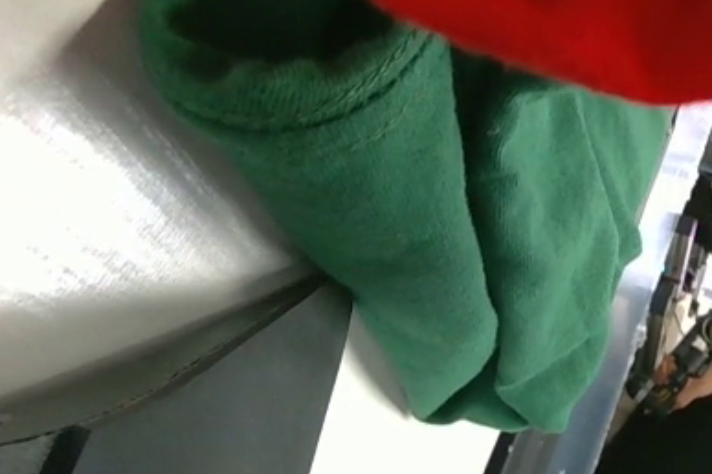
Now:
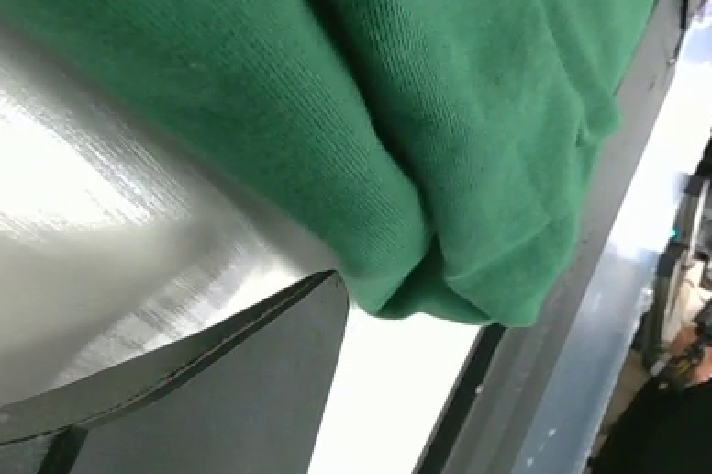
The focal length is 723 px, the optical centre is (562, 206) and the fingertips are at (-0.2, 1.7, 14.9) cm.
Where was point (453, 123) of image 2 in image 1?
[537, 263]
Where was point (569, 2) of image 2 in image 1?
[607, 150]
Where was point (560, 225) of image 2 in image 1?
[595, 340]
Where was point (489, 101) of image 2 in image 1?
[558, 242]
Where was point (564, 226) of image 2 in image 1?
[598, 342]
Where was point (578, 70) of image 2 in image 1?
[614, 209]
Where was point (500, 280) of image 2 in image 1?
[541, 388]
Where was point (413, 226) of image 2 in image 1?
[487, 346]
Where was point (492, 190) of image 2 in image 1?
[550, 313]
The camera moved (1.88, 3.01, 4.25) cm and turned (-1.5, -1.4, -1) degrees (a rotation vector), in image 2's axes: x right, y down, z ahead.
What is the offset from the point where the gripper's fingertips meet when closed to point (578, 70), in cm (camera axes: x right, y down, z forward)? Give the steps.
Match in image 1: (614, 209)
Lens distortion: small
Without the rotation = (614, 209) rotated by (1.5, 1.4, 1) degrees = (632, 191)
Shift in y = 191 - 70 = 121 px
Pixels from centre = 191 - 206 = -15 px
Depth = (focal length * move down - pixels from centre * move ahead) / shift = (723 * 3.01 - (-15) * 4.25) / 121 = (2176.23 - (-63.75)) / 121 = 2239.98 / 121 = 18.5 cm
Right of the camera = (x - centre x) * depth / focal length = (578 - 562) * 18.5 / 723 = 0.4 cm
Down from the camera = (y - centre y) * depth / focal length = (70 - 206) * 18.5 / 723 = -3.5 cm
From the fingertips = (right, down, depth) - fingertips = (0.4, -3.5, 18.5) - (-0.2, 1.7, 14.9) = (0.6, -5.2, 3.6) cm
Between the fingers? no
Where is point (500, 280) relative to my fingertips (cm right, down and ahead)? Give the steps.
Match in image 1: (541, 388)
Lens distortion: small
Without the rotation = (541, 388) rotated by (1.5, 1.4, 1) degrees = (556, 368)
Shift in y = 368 - 280 = 88 px
Pixels from centre = 368 - 206 = 162 px
Depth = (focal length * move down - pixels from centre * move ahead) / shift = (723 * 3.01 - 162 * 4.25) / 88 = (2176.23 - 688.5) / 88 = 1487.73 / 88 = 16.9 cm
Right of the camera = (x - centre x) * depth / focal length = (500 - 562) * 16.9 / 723 = -1.4 cm
Down from the camera = (y - centre y) * depth / focal length = (280 - 206) * 16.9 / 723 = 1.7 cm
From the fingertips = (right, down, depth) - fingertips = (-1.4, 1.7, 16.9) - (-0.2, 1.7, 14.9) = (-1.2, 0.0, 2.0) cm
Between the fingers? maybe
